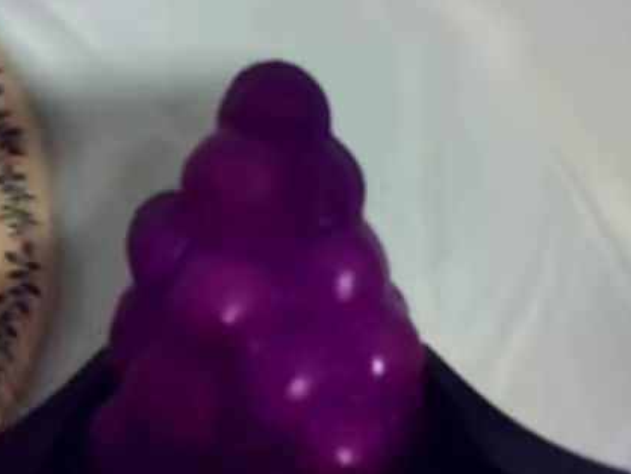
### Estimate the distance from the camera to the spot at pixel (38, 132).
Approximately 0.272 metres

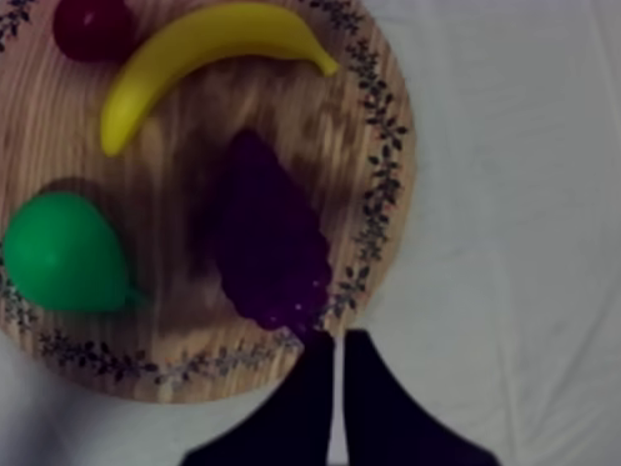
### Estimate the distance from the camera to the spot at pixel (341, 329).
Approximately 0.306 metres

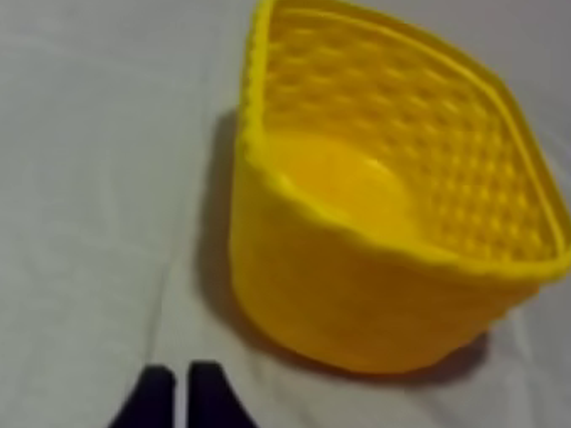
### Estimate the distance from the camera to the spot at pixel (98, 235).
Approximately 0.340 metres

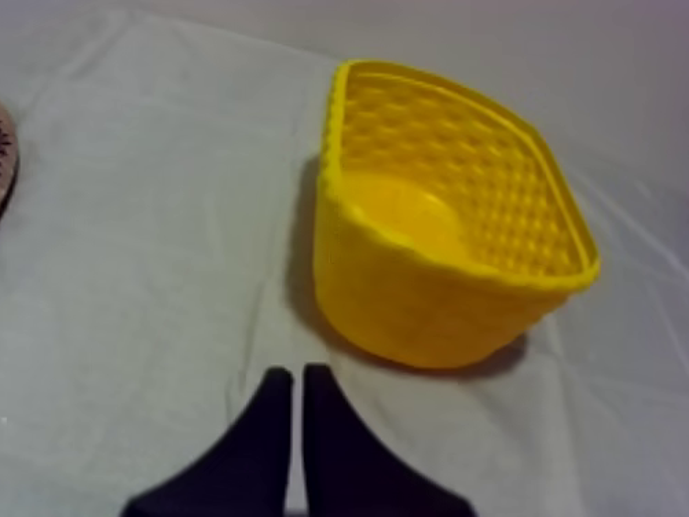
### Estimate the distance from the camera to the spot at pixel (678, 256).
Approximately 0.570 metres

